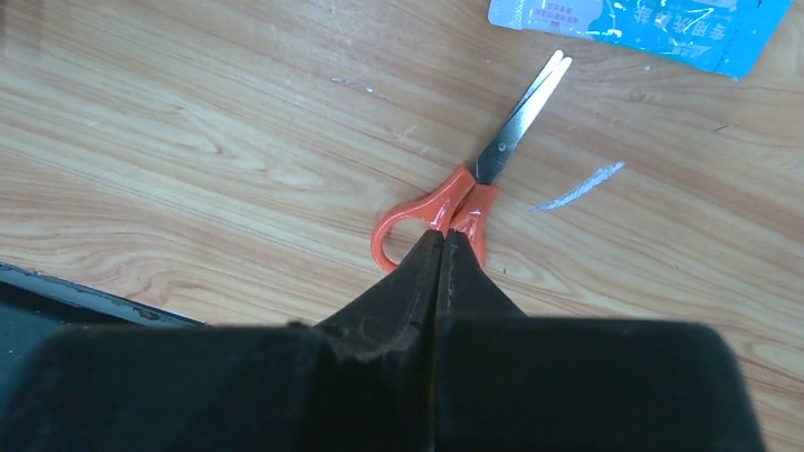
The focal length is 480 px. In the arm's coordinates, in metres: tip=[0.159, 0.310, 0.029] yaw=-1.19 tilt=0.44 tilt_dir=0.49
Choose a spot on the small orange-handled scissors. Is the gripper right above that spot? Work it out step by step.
Small orange-handled scissors: at (455, 205)
Spot straight below the gripper: (443, 221)
Gap right in the image ≈ 0.004 m
Gap up in the image ≈ 0.006 m
Image right, in the arm's axes = (cos(yaw), sin(yaw)) = (cos(-1.19), sin(-1.19)) = (0.372, -0.928)
Image up, in the arm's axes = (-sin(yaw), cos(yaw)) = (0.928, 0.372)
Move = gap right × image right + gap up × image up = 0.004 × (0.372, -0.928) + 0.006 × (0.928, 0.372) = (0.007, -0.001) m
Goal = tip + move = (0.159, 0.310) + (0.007, -0.001) = (0.166, 0.309) m
Distance to move = √(0.007² + (-0.001)²) = 0.007 m
Lined up (within 0.02 m)? 0.007 < 0.02, so yes
